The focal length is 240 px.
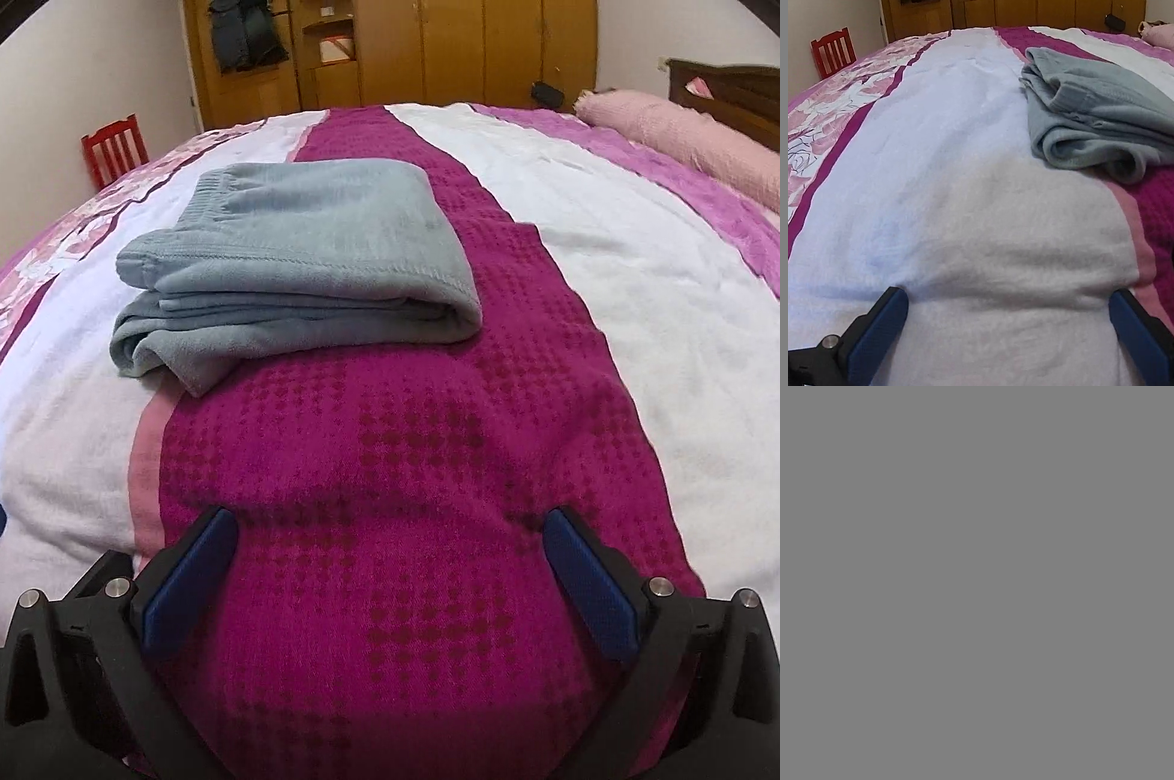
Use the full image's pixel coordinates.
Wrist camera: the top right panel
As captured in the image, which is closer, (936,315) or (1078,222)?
(936,315)

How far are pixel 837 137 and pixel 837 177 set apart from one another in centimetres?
8.1

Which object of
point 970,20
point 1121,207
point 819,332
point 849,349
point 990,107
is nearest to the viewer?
point 849,349

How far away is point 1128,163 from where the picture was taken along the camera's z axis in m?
0.136

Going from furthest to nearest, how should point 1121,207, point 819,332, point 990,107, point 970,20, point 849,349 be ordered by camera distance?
point 970,20
point 990,107
point 1121,207
point 819,332
point 849,349

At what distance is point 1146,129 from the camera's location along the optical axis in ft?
0.464

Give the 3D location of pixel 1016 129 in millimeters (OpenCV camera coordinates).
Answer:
(28, -52, 193)

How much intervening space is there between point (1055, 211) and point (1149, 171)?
8.6 centimetres

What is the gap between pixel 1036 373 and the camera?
0.231ft

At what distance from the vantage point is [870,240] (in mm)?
126

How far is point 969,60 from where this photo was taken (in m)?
0.405

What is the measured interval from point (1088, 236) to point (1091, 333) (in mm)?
49

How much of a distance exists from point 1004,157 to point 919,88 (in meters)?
0.216

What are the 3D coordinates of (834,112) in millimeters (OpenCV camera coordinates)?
(-217, -124, 299)

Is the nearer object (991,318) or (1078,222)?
(991,318)

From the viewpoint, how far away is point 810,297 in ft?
0.332

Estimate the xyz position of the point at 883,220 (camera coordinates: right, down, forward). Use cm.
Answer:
(-5.8, 1.5, 13.5)

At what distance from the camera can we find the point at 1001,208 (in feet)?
0.433

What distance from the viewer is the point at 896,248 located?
0.120 metres

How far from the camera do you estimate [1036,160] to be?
0.161 metres

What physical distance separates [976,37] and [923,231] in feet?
2.563

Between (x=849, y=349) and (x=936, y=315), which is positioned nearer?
(x=849, y=349)
